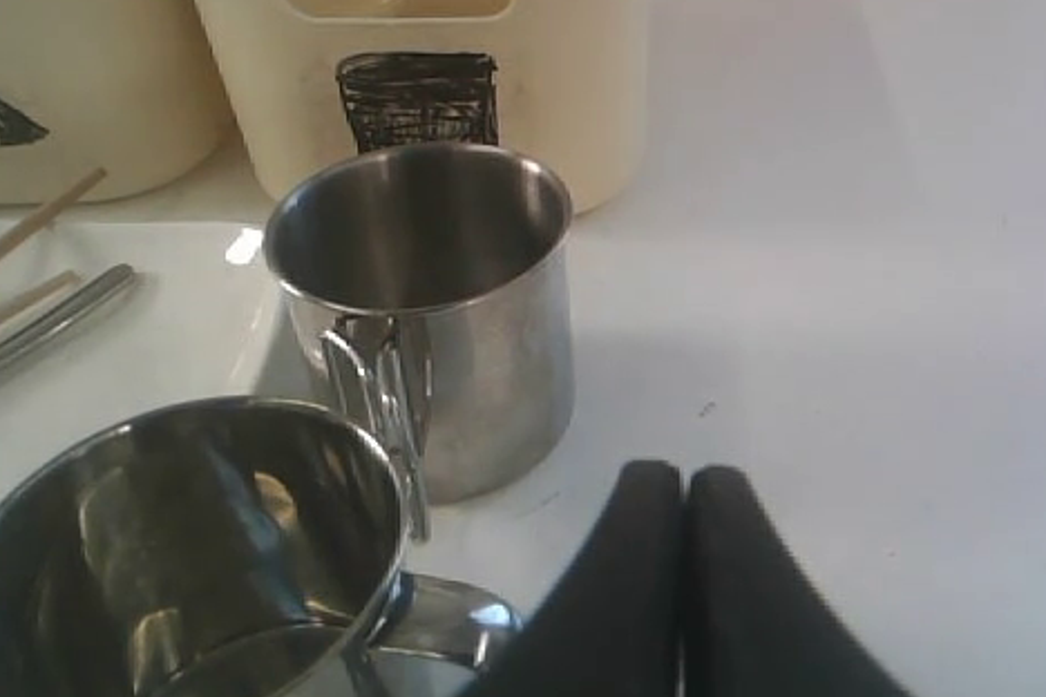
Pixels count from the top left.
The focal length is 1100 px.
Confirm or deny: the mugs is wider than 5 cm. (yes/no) Yes.
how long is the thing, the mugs About 11.7 cm.
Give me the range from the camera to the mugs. About 30.4 cm.
